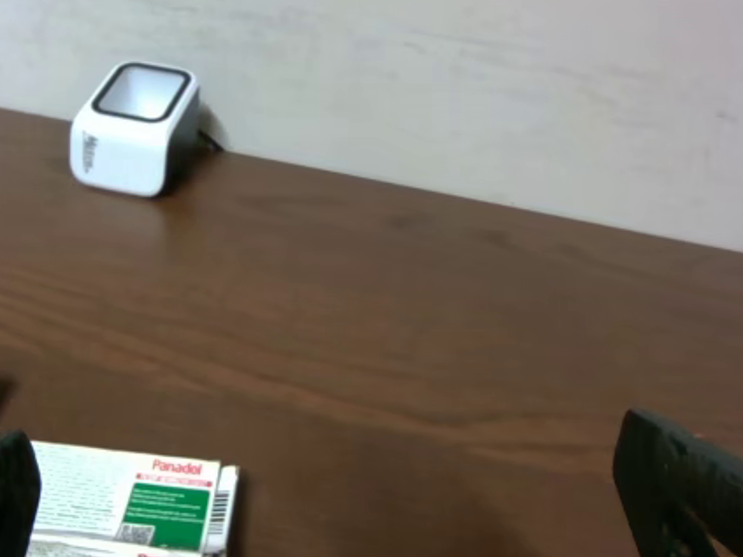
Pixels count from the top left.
Before approaching the Panadol box at pixel (x=116, y=494), how far must I move horizontally and vertically to be lined up? Roughly is fine.
Translate 8cm left and 12cm down.

How much more forward travel do the fingers need to be level with the Panadol box at pixel (x=116, y=494)? Roughly is fine.
About 10cm along the axis.

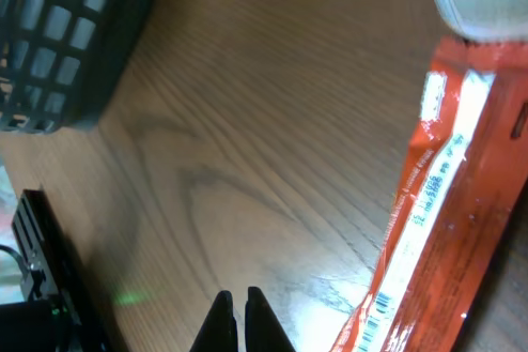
Before approaching the packet at pixel (x=449, y=203), how far must I move horizontally and vertically to be lined up? Roughly is fine.
Translate 9cm right and 1cm up.

How much more forward travel do the fingers need to be level with the packet at pixel (x=449, y=203)? Roughly is fine.
About 5cm along the axis.

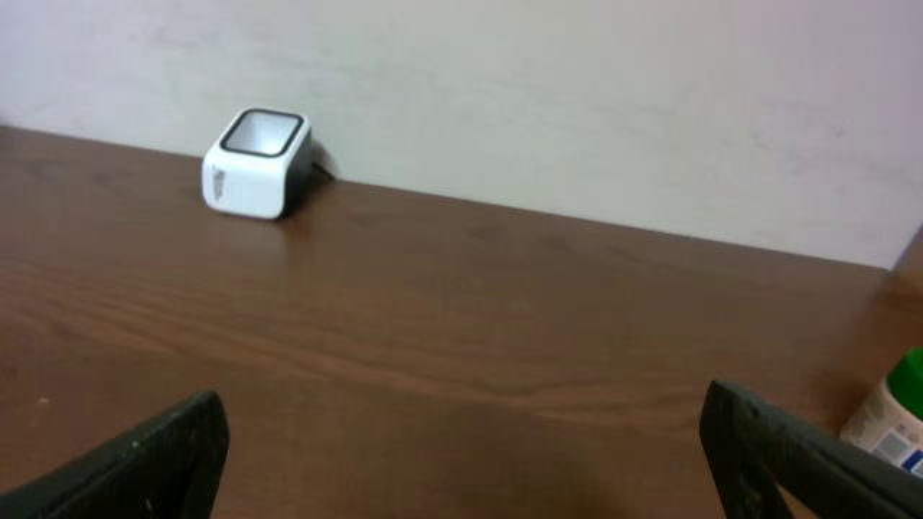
How much more forward travel do the fingers need to be level with the bottle at pixel (x=893, y=411)? Roughly is fine.
About 16cm along the axis.

